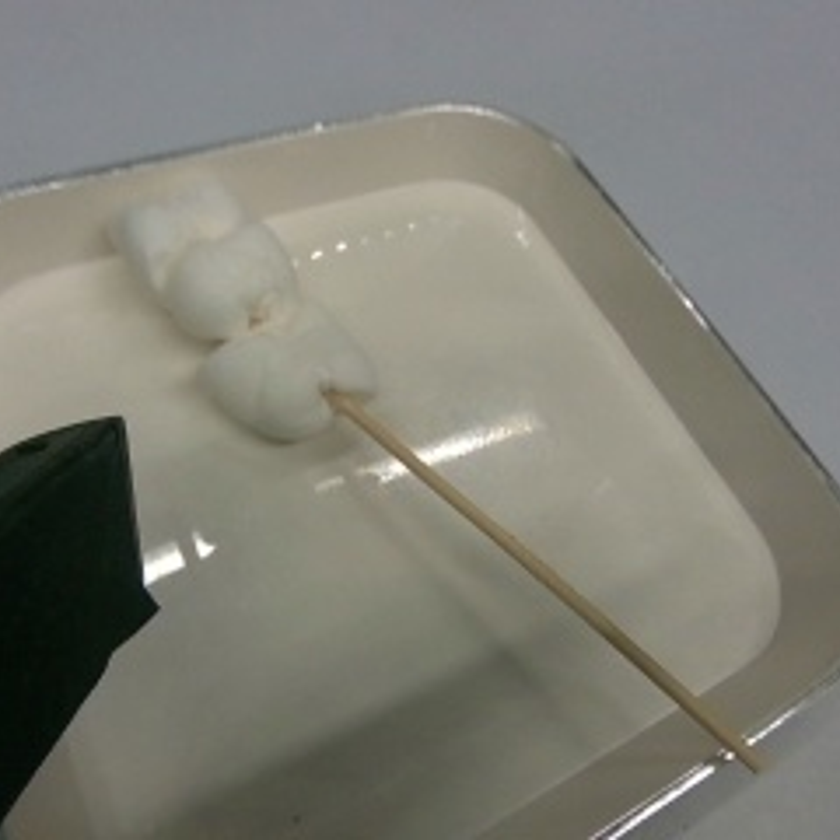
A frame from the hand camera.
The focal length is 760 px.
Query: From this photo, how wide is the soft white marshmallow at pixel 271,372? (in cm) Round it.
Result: 3 centimetres
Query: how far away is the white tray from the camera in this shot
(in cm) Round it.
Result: 13 centimetres
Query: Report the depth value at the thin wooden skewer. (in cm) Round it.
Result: 15 centimetres
